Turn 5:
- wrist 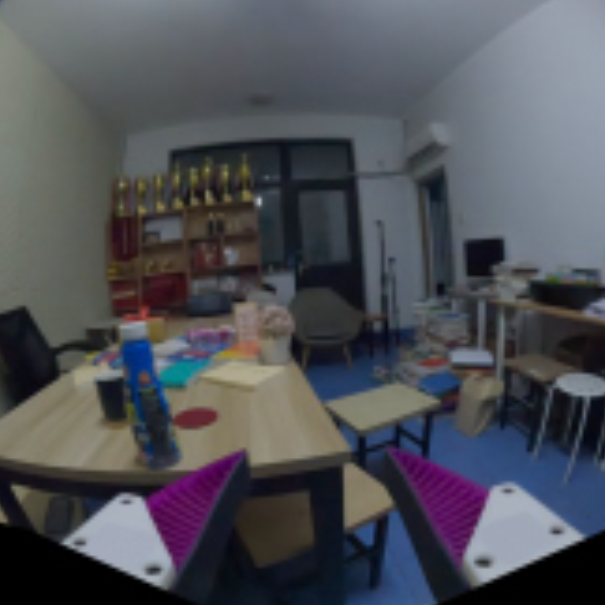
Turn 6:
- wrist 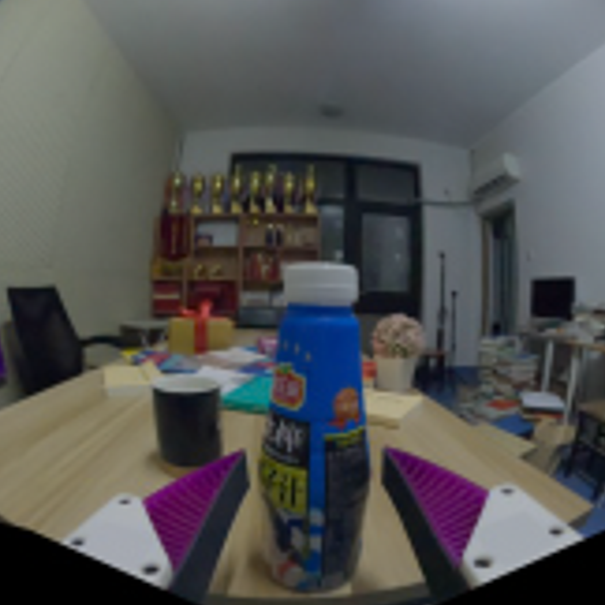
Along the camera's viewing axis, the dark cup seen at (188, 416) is 0.30 m out.
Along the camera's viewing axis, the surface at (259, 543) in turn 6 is 0.20 m out.
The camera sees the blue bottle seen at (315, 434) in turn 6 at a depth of 0.15 m.
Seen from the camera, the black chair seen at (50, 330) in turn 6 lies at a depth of 1.38 m.
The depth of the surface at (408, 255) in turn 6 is 3.81 m.
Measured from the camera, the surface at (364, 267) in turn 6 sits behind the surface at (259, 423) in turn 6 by 3.31 m.
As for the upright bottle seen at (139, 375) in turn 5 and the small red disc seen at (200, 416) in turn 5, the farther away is the small red disc.
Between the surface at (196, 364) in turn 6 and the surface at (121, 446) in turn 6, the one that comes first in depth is the surface at (121, 446) in turn 6.
